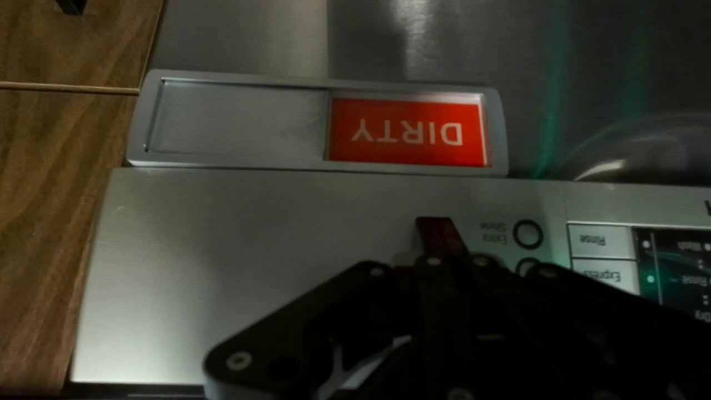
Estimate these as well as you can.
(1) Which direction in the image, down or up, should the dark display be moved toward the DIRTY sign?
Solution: Up
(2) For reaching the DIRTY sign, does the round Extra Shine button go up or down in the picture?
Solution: Up
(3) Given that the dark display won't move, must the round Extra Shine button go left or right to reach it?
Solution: Right
